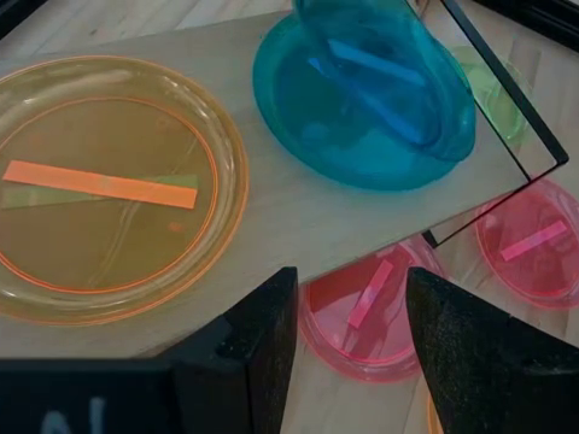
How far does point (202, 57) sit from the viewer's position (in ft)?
0.888

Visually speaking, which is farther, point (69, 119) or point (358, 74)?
point (358, 74)

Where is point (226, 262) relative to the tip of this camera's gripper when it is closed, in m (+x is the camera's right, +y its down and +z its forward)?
(-0.054, 0.005, 0.112)

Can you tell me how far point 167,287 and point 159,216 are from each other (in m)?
0.041

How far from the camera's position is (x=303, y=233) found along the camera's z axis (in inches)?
9.16

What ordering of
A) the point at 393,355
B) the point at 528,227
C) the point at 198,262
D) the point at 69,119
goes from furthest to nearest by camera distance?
1. the point at 528,227
2. the point at 393,355
3. the point at 69,119
4. the point at 198,262

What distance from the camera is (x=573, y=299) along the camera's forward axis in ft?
1.305

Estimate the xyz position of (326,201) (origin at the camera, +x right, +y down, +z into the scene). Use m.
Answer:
(0.023, -0.009, 0.243)

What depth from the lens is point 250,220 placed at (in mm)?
231

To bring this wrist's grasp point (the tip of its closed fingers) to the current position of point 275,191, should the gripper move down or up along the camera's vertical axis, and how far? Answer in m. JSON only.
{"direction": "up", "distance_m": 0.036}

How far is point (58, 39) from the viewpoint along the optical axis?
1.433 ft

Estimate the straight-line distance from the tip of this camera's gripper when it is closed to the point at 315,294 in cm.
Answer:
26.5

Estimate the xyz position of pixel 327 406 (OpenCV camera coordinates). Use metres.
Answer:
(0.033, 0.163, 0.331)

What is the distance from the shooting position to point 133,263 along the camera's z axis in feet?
0.689

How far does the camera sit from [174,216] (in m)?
0.224

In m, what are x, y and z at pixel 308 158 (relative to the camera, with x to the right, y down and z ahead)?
(0.012, -0.036, 0.244)

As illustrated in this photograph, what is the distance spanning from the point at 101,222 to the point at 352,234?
14.0 cm

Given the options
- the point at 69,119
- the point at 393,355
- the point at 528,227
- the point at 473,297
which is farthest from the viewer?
the point at 528,227

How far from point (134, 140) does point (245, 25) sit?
0.121 metres

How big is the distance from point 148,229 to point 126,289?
0.034 metres

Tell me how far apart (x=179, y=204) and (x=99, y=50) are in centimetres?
12.1

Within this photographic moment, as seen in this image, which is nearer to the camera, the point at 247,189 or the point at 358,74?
the point at 247,189

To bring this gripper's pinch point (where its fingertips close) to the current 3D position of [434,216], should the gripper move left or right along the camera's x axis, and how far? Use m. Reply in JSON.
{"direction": "right", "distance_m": 0.076}

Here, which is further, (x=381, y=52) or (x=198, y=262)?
(x=381, y=52)

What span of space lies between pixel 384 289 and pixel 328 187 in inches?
6.85

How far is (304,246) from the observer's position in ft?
0.753

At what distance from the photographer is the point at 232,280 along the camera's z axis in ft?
0.710
